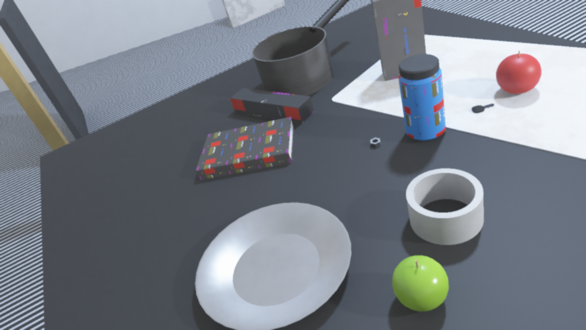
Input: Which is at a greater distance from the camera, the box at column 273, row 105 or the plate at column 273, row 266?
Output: In this photo, of the box at column 273, row 105 and the plate at column 273, row 266, the more distant one is the box.
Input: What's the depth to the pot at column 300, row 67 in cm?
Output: The scene depth at the pot at column 300, row 67 is 93.8 centimetres.
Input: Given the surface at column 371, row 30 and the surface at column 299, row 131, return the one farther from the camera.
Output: As for the surface at column 371, row 30 and the surface at column 299, row 131, the farther away is the surface at column 371, row 30.
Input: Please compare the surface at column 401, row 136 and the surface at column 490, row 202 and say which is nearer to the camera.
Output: Of the surface at column 401, row 136 and the surface at column 490, row 202, the lower depth value goes to the surface at column 490, row 202.
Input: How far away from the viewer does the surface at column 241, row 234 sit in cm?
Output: The distance from the camera to the surface at column 241, row 234 is 66.4 centimetres.
